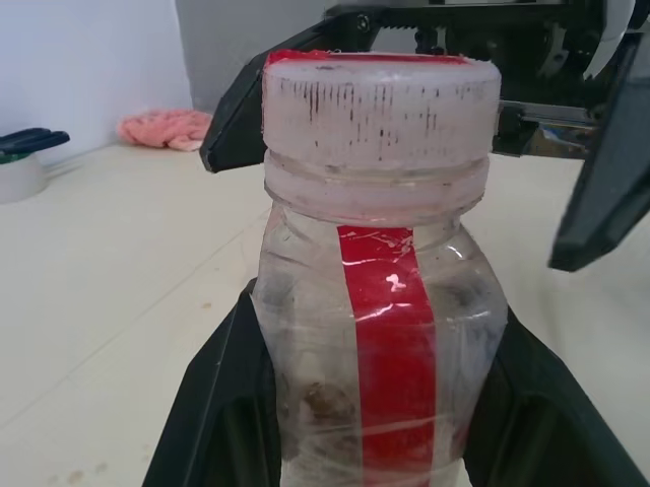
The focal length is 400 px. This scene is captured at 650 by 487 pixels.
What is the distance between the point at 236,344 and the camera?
0.220 feet

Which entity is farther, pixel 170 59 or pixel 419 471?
pixel 170 59

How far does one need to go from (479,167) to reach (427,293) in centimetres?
2.2

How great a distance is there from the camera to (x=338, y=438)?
0.214 ft

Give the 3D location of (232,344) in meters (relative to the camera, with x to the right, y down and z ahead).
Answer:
(-0.016, 0.017, 0.067)

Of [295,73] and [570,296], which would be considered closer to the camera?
[295,73]

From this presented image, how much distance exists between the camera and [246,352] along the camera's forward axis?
65mm

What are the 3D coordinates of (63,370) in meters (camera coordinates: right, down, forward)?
(-0.164, 0.078, 0.246)

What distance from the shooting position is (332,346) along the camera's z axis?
0.061 m

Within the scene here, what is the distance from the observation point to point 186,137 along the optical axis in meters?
0.655

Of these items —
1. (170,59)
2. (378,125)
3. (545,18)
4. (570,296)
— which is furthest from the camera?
(170,59)

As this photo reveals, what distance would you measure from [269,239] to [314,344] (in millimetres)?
20

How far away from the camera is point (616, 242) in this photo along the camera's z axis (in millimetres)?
68

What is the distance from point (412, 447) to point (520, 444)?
0.016 metres

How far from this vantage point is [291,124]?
0.060 metres

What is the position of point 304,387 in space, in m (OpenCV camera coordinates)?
(-0.003, 0.023, 0.064)

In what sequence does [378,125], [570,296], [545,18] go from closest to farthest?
[378,125]
[545,18]
[570,296]

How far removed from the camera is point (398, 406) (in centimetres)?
6.2

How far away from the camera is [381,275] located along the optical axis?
0.061 m

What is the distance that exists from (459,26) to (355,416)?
0.111m

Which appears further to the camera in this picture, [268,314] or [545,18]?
[545,18]

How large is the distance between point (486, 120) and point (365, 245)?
2.7cm
